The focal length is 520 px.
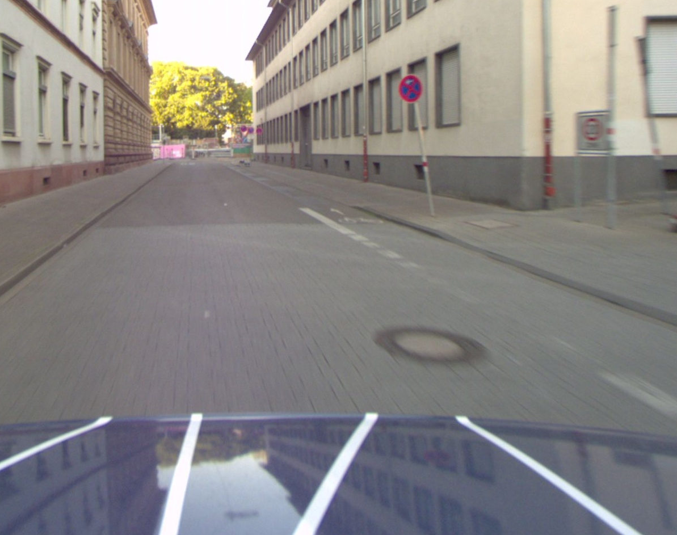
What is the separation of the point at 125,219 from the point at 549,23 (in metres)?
9.85

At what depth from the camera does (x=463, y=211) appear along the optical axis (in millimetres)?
12902

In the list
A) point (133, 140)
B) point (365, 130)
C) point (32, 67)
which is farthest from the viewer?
point (133, 140)

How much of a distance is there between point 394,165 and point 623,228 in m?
8.51

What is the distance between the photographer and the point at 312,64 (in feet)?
91.9

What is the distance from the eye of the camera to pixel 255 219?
1188 centimetres

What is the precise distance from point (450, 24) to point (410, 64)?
2.59 metres

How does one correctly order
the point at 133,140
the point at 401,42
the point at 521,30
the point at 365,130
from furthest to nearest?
the point at 133,140
the point at 365,130
the point at 401,42
the point at 521,30

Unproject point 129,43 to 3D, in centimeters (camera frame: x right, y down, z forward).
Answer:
(-1504, -1612, 3355)

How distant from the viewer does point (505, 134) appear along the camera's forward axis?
12063 millimetres

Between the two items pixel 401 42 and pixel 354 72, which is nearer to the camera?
pixel 401 42

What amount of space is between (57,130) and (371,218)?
11.2 m

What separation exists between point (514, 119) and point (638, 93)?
93.5 inches

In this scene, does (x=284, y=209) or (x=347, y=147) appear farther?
(x=347, y=147)

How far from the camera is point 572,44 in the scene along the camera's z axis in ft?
37.2

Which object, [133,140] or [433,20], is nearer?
[433,20]

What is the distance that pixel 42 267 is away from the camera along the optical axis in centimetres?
661

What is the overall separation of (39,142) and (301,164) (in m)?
19.9

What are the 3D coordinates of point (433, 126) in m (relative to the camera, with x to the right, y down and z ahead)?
(2.54, -3.97, 15.18)

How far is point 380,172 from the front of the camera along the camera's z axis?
1953cm

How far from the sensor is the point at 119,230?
32.9ft

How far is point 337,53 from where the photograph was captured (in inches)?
912

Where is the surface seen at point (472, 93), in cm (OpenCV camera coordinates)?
(309, -418, 1307)
